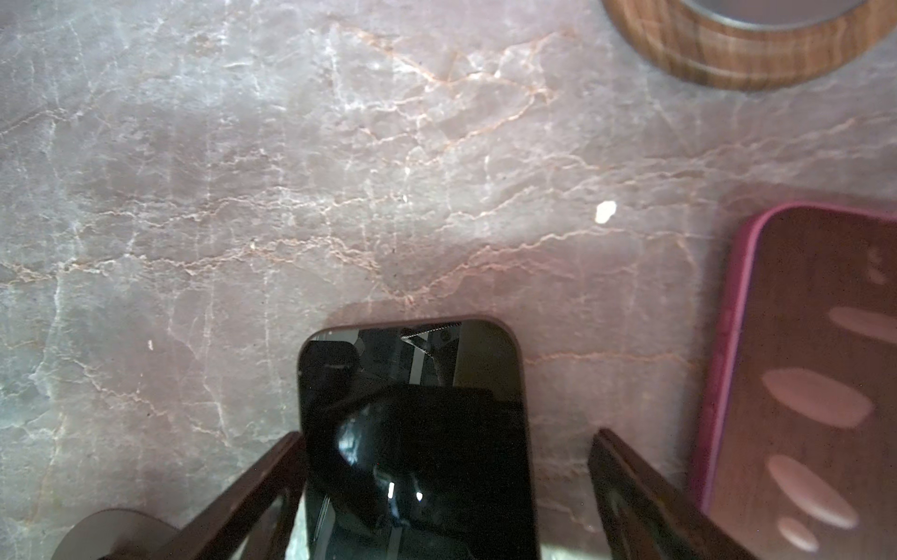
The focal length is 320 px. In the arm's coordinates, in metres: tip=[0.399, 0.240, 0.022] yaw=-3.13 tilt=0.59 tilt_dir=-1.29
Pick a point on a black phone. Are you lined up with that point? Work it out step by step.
Black phone: pixel (417, 437)
Spot straight below the gripper: (439, 451)
Gap right in the image ≈ -0.006 m
Gap up in the image ≈ 0.005 m
Image right, in the arm's axes = (cos(yaw), sin(yaw)) = (cos(-3.13), sin(-3.13)) = (-1.000, -0.012)
Image up, in the arm's axes = (-sin(yaw), cos(yaw)) = (0.012, -1.000)
Move = gap right × image right + gap up × image up = -0.006 × (-1.000, -0.012) + 0.005 × (0.012, -1.000) = (0.006, -0.005) m
Target = tip + move = (0.399, 0.240) + (0.006, -0.005) = (0.405, 0.235) m
Distance to move = √(0.006² + (-0.005)²) = 0.008 m
Lined up (within 0.02 m)? 0.008 < 0.02, so yes
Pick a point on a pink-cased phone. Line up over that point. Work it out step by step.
Pink-cased phone: pixel (800, 388)
Spot straight below the gripper: (439, 451)
Gap right in the image ≈ 0.096 m
Gap up in the image ≈ 0.020 m
Image right, in the arm's axes = (cos(yaw), sin(yaw)) = (cos(-3.13), sin(-3.13)) = (-1.000, -0.012)
Image up, in the arm's axes = (-sin(yaw), cos(yaw)) = (0.012, -1.000)
Move = gap right × image right + gap up × image up = 0.096 × (-1.000, -0.012) + 0.020 × (0.012, -1.000) = (-0.096, -0.021) m
Target = tip + move = (0.399, 0.240) + (-0.096, -0.021) = (0.303, 0.219) m
Distance to move = √((-0.096)² + (-0.021)²) = 0.098 m
Lined up before the move (within 0.02 m)? 0.098 ≥ 0.02, so no
